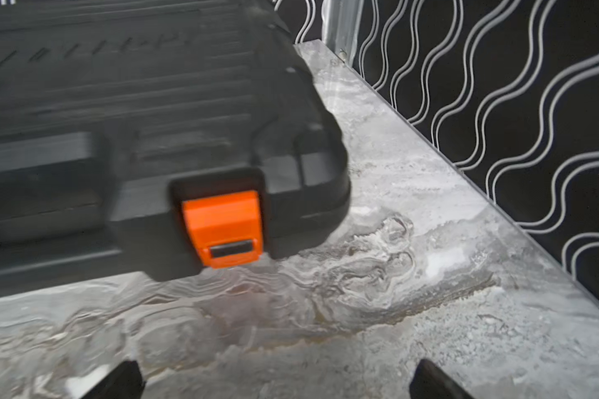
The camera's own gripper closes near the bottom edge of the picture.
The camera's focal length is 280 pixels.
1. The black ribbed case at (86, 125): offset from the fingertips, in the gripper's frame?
10.5 cm to the left / 6.3 cm up / 9.2 cm forward.
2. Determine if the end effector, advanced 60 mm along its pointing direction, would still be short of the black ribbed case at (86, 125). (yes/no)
Yes.
